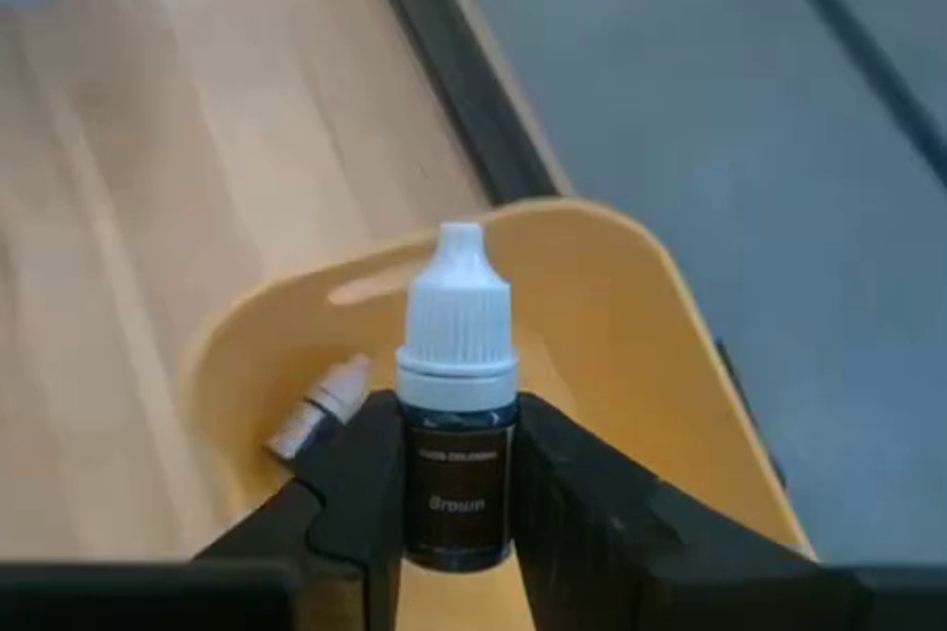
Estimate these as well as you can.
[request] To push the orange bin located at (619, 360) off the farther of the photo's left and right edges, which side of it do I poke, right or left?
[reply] right
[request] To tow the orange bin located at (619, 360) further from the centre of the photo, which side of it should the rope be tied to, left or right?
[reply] right
